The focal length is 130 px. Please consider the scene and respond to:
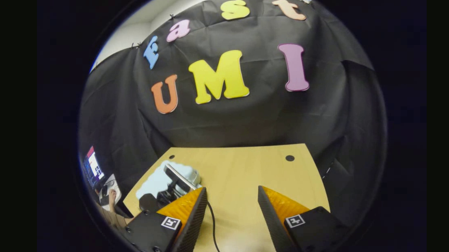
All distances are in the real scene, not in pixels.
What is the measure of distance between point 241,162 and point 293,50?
31.63 inches

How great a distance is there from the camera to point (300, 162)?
1.816 feet

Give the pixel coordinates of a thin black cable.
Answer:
(214, 227)

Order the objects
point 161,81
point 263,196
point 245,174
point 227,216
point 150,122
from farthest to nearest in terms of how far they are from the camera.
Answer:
point 150,122
point 161,81
point 245,174
point 227,216
point 263,196

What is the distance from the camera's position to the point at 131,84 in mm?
1047

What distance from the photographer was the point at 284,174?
0.510m

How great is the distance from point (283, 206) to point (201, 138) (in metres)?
0.878

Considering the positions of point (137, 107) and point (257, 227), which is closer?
point (257, 227)

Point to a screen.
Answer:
(94, 167)

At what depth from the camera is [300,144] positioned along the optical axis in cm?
70.6

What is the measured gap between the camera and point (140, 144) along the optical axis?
1.190m

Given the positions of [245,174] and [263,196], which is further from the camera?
[245,174]

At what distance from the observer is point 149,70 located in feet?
3.057

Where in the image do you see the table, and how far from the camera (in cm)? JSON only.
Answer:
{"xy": [239, 169], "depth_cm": 63.1}

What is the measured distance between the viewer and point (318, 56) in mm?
491

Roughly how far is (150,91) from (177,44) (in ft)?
1.716

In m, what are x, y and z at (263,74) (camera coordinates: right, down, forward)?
(0.208, -0.327, 0.632)

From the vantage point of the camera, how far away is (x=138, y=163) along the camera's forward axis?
1.137 metres

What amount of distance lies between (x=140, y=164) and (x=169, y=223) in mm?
1488

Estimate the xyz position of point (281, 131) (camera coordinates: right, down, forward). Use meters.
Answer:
(0.350, 0.034, 0.728)
